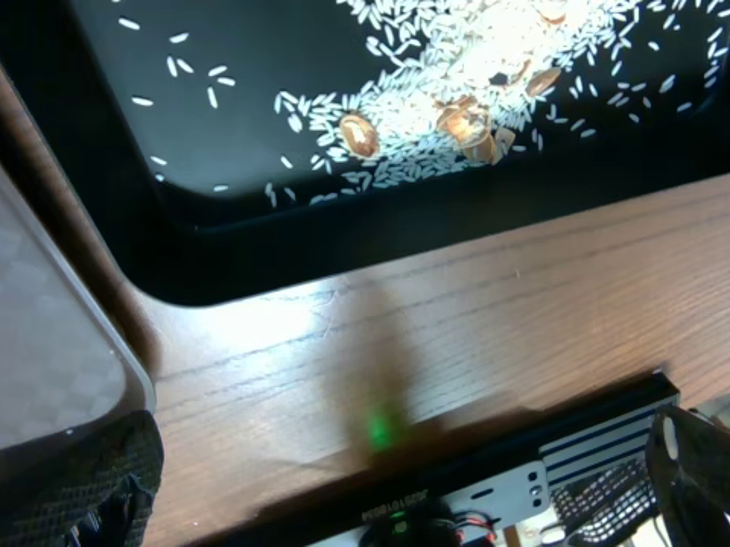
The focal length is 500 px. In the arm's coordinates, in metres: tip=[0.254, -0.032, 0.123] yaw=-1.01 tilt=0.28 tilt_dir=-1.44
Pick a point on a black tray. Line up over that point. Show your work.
Black tray: at (210, 248)
Going straight down, the gripper lands at: (314, 193)
Gap right in the picture ≈ -0.045 m
Gap up in the picture ≈ -0.018 m
Picture right, in the arm's axes = (cos(yaw), sin(yaw)) = (cos(-1.01), sin(-1.01)) = (0.532, -0.847)
Picture up, in the arm's axes = (-sin(yaw), cos(yaw)) = (0.847, 0.532)
Move = gap right × picture right + gap up × picture up = -0.045 × (0.532, -0.847) + (-0.018) × (0.847, 0.532) = (-0.039, 0.029) m
New position = tip + move = (0.254, -0.032) + (-0.039, 0.029) = (0.215, -0.003) m
Length of the move = √((-0.039)² + 0.029²) = 0.049 m
Lined up before moving (within 0.02 m)? 0.049 ≥ 0.02, so no
